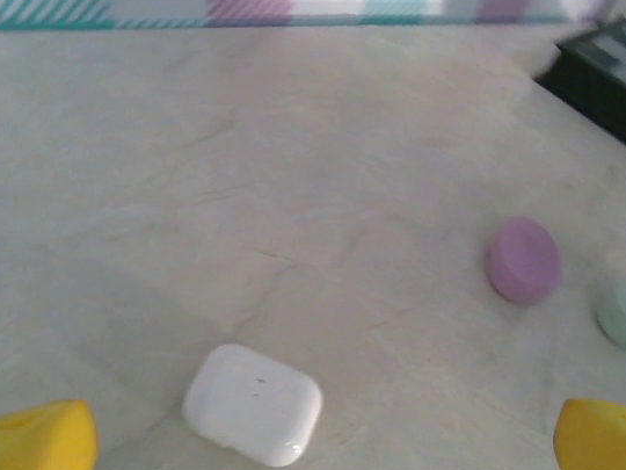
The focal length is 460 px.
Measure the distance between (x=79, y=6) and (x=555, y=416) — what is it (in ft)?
1.557

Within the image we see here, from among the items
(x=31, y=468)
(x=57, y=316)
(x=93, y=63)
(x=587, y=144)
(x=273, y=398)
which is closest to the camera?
(x=31, y=468)

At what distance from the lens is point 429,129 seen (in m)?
0.398

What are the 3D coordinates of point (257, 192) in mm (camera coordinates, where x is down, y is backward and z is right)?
(-29, -310, -37)

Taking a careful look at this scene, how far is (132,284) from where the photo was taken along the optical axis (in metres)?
0.248

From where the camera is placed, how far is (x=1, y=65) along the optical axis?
338mm

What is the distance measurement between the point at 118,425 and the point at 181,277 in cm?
8.3

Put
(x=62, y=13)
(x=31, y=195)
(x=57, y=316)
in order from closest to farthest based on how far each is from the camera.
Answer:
(x=57, y=316) < (x=31, y=195) < (x=62, y=13)

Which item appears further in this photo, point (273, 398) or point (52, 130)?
point (52, 130)

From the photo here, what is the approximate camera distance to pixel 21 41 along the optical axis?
0.360 meters

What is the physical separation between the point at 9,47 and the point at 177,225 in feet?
0.704

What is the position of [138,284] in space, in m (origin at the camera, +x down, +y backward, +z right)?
(0.027, -0.249, -0.095)

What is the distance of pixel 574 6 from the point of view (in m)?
0.666

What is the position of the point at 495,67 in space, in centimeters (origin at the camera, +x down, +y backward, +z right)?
(-18.2, -49.7, 19.9)

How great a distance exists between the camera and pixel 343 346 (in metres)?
0.250

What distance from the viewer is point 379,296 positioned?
10.87 inches

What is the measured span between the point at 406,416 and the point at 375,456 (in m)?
0.028

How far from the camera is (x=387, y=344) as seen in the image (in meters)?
0.257

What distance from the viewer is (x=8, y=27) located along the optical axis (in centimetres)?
38.7

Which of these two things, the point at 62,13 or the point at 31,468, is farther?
the point at 62,13

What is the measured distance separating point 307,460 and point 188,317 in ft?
0.312

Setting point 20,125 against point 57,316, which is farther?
point 20,125

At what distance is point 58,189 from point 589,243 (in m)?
0.378
